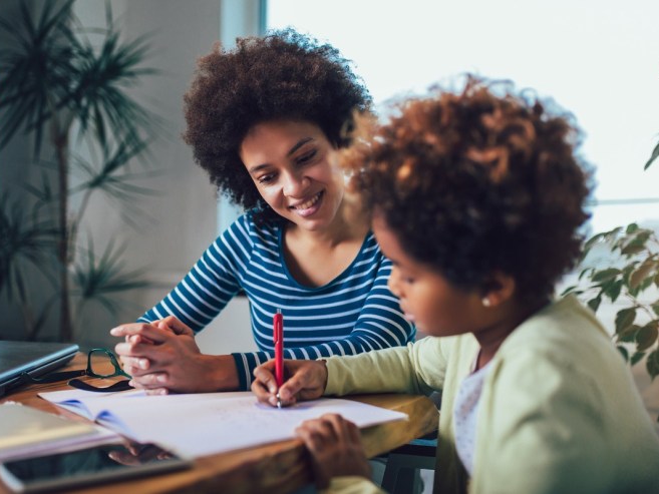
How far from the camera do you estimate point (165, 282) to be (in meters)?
2.92

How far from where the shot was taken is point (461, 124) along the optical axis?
30.1 inches

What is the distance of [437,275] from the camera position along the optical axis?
2.61ft

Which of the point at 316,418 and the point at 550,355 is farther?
the point at 316,418

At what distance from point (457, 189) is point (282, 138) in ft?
2.49

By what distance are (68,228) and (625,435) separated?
275 cm

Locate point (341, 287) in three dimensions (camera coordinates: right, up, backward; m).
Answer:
(0.03, -0.09, -1.49)

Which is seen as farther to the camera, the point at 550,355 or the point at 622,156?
the point at 622,156

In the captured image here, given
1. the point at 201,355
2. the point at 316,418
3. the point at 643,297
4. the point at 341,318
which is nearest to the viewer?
the point at 316,418

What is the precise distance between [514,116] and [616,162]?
149 centimetres

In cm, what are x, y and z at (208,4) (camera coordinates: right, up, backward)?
(-49, 99, -278)

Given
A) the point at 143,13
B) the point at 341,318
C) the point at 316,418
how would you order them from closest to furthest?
1. the point at 316,418
2. the point at 341,318
3. the point at 143,13

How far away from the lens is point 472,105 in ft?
2.58

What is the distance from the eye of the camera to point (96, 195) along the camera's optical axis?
3161 mm

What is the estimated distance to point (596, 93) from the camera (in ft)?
6.97

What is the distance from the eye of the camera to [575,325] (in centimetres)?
79

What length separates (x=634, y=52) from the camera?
81.4 inches

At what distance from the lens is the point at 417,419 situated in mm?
961

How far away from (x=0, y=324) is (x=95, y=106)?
1487mm

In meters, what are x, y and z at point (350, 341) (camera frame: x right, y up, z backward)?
(0.04, -0.17, -1.24)

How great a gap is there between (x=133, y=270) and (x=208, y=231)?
473mm

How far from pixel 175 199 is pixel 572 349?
236 cm

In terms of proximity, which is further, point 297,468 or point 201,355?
point 201,355
